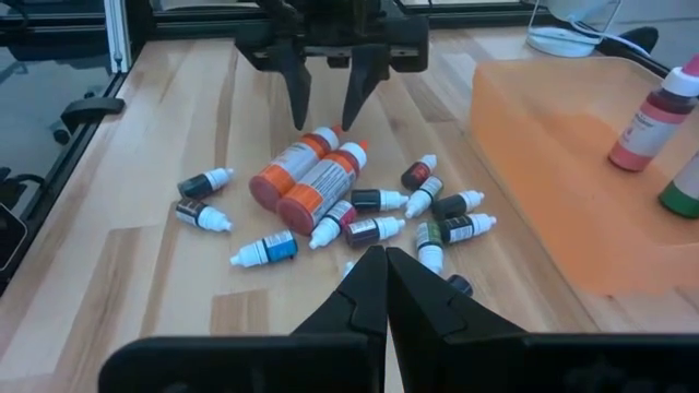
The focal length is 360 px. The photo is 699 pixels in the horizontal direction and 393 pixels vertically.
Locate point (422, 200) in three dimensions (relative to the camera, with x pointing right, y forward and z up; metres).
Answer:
(0.060, 0.297, -0.002)

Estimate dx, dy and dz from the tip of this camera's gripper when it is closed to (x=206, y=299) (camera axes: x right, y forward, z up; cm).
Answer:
(-11.0, 13.5, -5.2)

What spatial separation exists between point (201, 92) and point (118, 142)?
12.4cm

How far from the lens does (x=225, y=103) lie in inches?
17.02

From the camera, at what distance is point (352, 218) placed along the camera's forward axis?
28.6 centimetres

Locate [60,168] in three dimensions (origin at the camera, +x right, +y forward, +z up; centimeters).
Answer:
(-27.7, 33.6, 2.8)

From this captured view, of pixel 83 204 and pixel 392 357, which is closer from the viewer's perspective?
pixel 392 357

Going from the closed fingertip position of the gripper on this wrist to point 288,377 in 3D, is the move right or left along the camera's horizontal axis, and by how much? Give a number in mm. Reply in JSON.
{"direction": "left", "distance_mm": 17}

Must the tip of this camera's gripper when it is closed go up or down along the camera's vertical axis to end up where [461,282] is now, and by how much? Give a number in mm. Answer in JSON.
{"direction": "down", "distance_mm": 39}

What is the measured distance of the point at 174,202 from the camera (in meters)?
0.310

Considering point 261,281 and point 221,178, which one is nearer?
point 261,281

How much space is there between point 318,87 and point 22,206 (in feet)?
1.068

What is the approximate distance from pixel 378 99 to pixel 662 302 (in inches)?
13.22

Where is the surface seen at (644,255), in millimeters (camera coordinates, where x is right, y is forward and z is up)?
(189, 226, -37)

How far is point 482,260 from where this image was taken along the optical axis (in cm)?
27.5

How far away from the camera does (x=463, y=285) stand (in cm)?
23.8

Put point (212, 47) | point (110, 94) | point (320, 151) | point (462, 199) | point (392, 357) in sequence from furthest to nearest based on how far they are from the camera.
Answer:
1. point (212, 47)
2. point (110, 94)
3. point (320, 151)
4. point (462, 199)
5. point (392, 357)

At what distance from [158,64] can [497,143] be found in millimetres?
467

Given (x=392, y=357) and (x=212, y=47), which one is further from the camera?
(x=212, y=47)

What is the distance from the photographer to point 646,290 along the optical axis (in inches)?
10.12

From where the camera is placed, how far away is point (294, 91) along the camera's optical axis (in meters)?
0.344

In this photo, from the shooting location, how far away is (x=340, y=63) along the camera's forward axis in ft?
1.240

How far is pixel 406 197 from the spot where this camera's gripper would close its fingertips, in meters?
0.200

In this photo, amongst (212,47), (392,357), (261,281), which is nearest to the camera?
(392,357)

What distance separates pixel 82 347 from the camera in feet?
0.717

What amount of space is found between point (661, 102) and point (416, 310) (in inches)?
14.69

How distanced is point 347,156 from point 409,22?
0.133 meters
